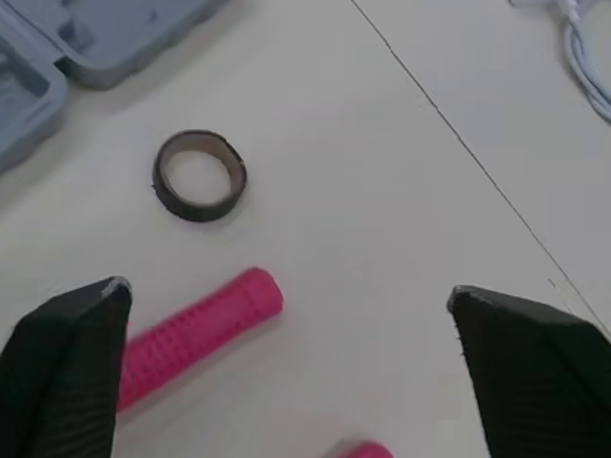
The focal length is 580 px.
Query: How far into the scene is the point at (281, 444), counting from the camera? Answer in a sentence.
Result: The point at (281, 444) has a depth from the camera of 22.3 centimeters.
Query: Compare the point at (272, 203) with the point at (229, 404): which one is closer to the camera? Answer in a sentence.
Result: Depth-wise, of the point at (272, 203) and the point at (229, 404), the nearer is the point at (229, 404).
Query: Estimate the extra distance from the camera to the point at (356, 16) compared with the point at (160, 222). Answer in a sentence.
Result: The camera's distance to the point at (356, 16) is greater than its distance to the point at (160, 222) by 8.0 centimeters.
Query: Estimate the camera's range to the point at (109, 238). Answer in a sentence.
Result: The distance from the camera to the point at (109, 238) is 22.8 centimeters.
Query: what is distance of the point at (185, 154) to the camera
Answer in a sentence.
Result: Seen from the camera, the point at (185, 154) lies at a depth of 25.4 centimeters.
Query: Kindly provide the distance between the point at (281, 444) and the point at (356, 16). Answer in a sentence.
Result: Taking depth into account, the point at (281, 444) and the point at (356, 16) are 22.4 centimeters apart.
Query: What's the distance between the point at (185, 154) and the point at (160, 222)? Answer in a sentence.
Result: The straight-line distance between the point at (185, 154) and the point at (160, 222) is 3.5 centimeters.
